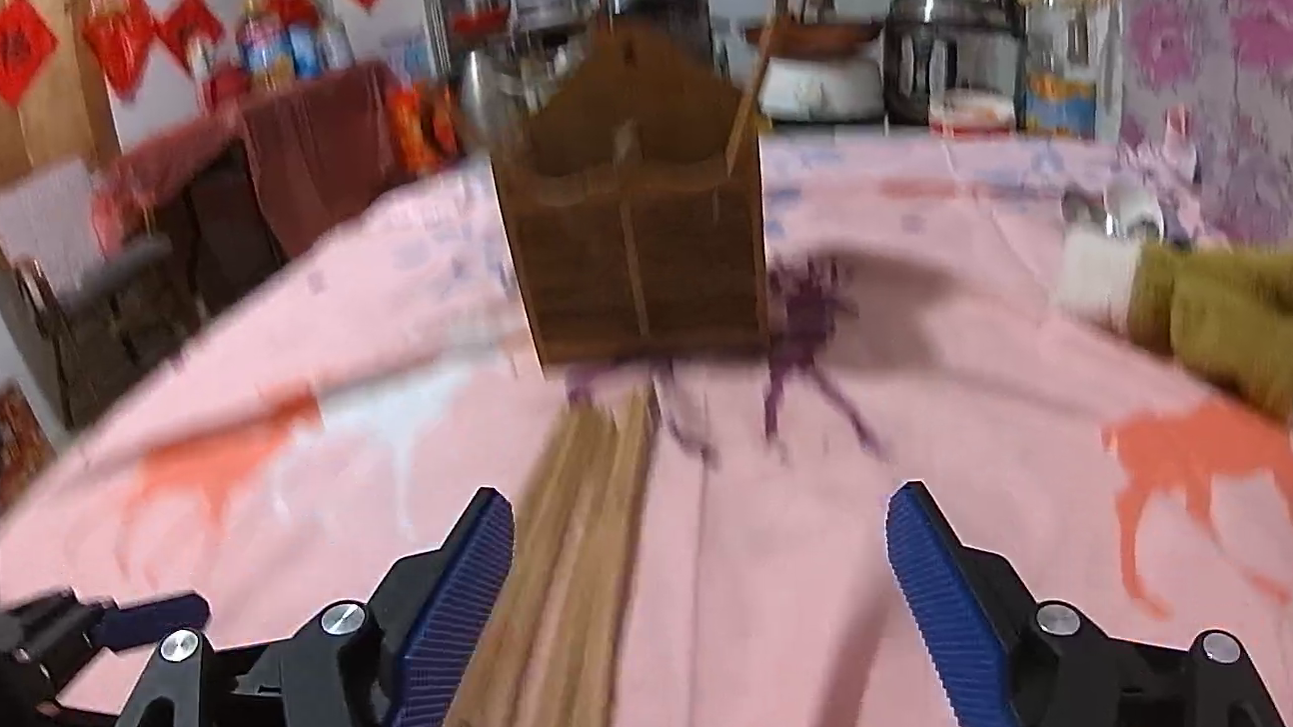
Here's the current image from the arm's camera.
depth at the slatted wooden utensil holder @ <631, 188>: 31.5 cm.
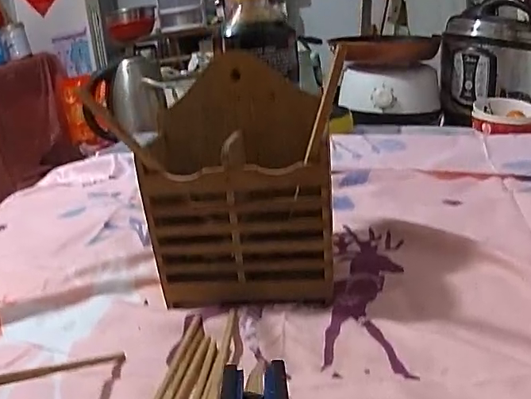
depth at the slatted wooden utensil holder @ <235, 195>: 35.7 cm.
